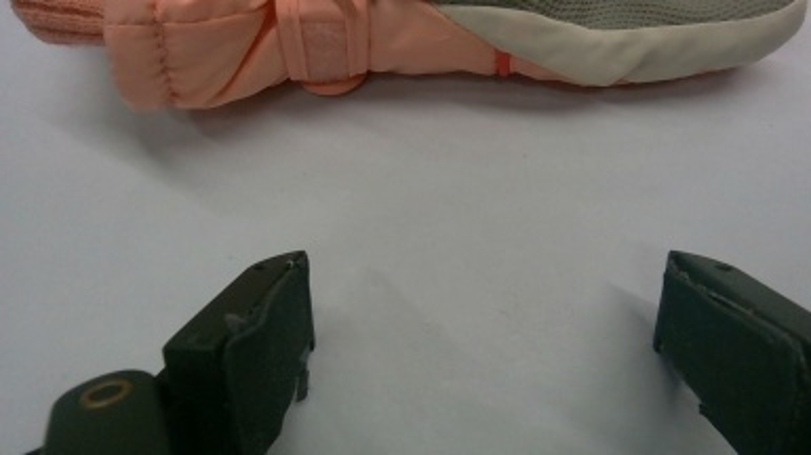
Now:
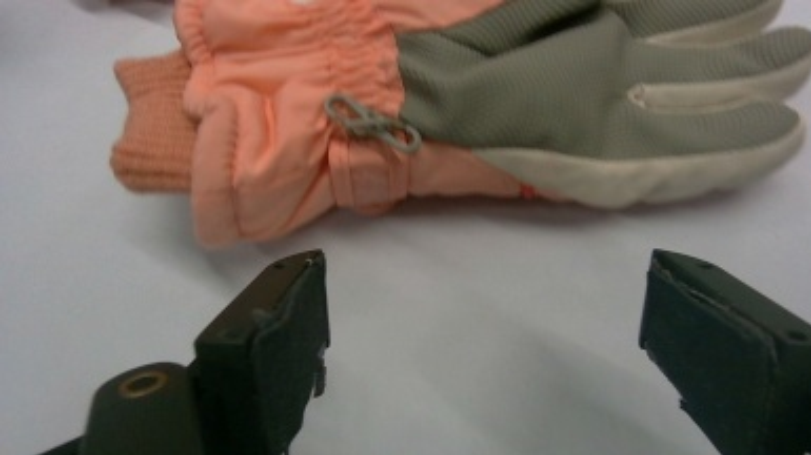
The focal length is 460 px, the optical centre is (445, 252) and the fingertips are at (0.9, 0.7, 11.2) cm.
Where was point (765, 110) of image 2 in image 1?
out of view
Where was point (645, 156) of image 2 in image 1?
[633, 22]
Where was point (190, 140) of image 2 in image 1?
out of view
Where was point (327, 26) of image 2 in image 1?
out of view
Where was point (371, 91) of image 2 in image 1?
out of view
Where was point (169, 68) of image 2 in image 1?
out of view
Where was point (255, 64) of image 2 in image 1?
out of view
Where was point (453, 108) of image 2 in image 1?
out of view
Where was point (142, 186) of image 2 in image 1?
[48, 25]
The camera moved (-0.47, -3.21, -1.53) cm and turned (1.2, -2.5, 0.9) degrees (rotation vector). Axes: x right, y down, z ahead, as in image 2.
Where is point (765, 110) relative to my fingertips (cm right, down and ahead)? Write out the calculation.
Match in image 1: out of view, so can't triangulate
Depth by eye ≈ 14.1 cm
Right of the camera = (x − centre x) × depth / focal length = (765 − 445) × 14.1 / 460 = 9.8 cm
Down from the camera = (y − centre y) × depth / focal length = (110 − 252) × 14.1 / 460 = -4.4 cm
From the fingertips = (right, down, depth) − fingertips = (9.8, -4.4, 14.1) − (0.9, 0.7, 11.2) = (8.9, -5.1, 2.9) cm
Would the fingertips close on that exact spot? no
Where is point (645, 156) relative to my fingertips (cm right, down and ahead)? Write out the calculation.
Match in image 1: (633, 22)
Lens distortion: small
Corrected for the turn = (633, 22) rotated by (-1.2, 2.5, -0.9) degrees = (651, 27)
Parallax in y = 27 − 156 = -129 px
Pixels from centre = 27 − 252 = -225 px
Depth = (focal length × move down − pixels from centre × move ahead) / parallax = (460 × (-3.21) − (-225) × (-1.53)) / (-129) = (-1476.6 − 344.25) / (-129) = -1820.85 / (-129) = 14.1 cm
Right of the camera = (x − centre x) × depth / focal length = (645 − 445) × 14.1 / 460 = 6.1 cm
Down from the camera = (y − centre y) × depth / focal length = (156 − 252) × 14.1 / 460 = -2.9 cm
From the fingertips = (right, down, depth) − fingertips = (6.1, -2.9, 14.1) − (0.9, 0.7, 11.2) = (5.2, -3.6, 2.9) cm
Would the fingertips close on that exact spot? no
